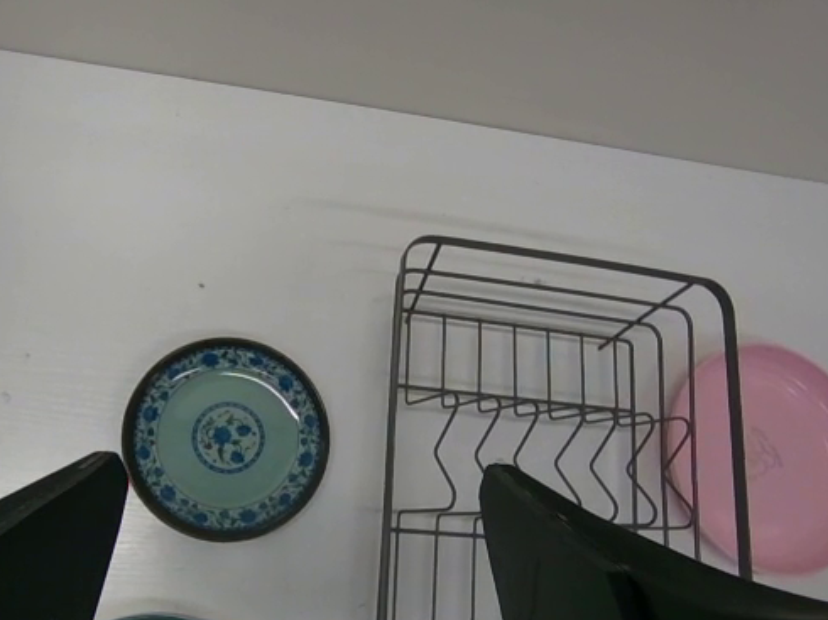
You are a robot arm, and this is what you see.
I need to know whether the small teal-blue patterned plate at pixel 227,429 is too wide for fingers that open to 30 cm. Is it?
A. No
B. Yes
A
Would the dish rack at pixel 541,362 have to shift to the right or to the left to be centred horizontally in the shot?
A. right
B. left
B
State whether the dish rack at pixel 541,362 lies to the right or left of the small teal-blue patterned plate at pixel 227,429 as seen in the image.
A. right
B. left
A
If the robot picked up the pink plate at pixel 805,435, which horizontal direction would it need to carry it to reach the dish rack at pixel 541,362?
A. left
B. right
A
